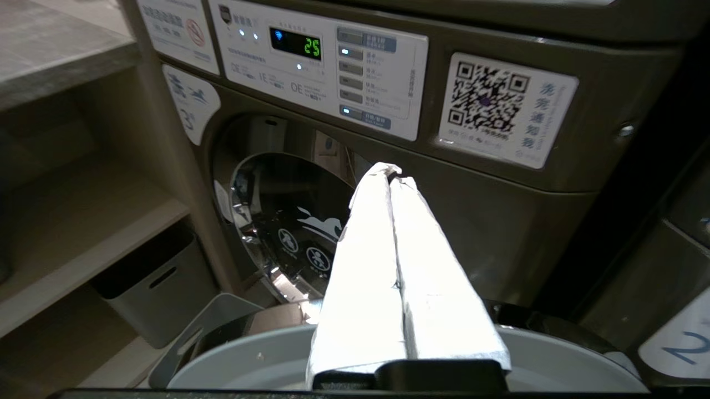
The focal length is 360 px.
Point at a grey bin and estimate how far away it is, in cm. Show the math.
Pixel: (156, 286)
Edge pixels: (123, 318), (199, 249)
Apparent size = √((199 - 123)² + (318 - 249)²) = 103 px
Real size ≈ 25.5 cm
Distance = focal length · real size / apparent size = 360 · 25.5 / 103 = 89.1 cm
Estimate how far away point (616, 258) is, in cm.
33.2
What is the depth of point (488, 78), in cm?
29.5
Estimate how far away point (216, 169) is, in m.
0.651
